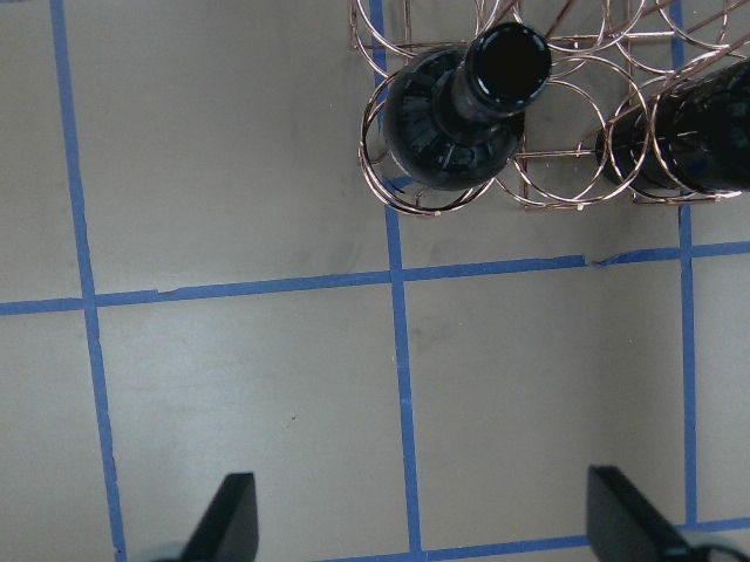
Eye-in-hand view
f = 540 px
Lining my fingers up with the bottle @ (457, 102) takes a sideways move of 0.7 inches to the right.
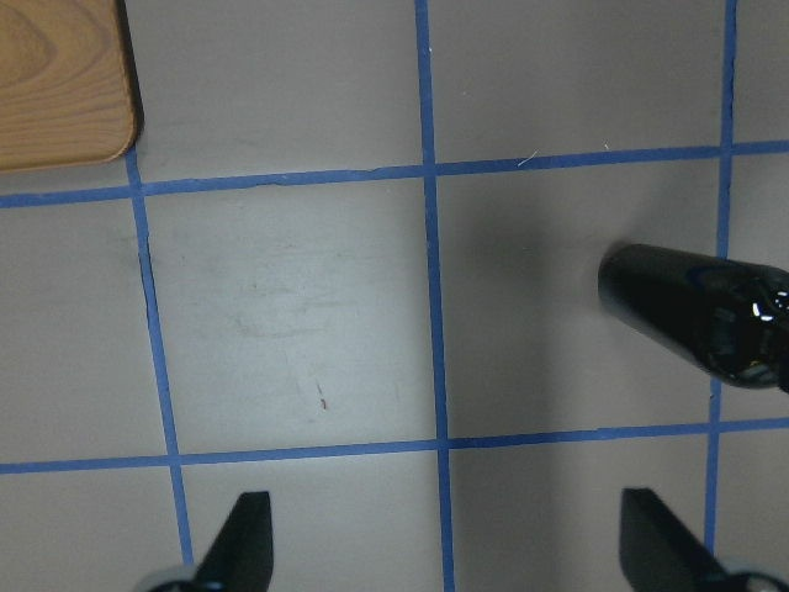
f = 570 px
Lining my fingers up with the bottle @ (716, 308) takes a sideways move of 6.4 inches to the right.
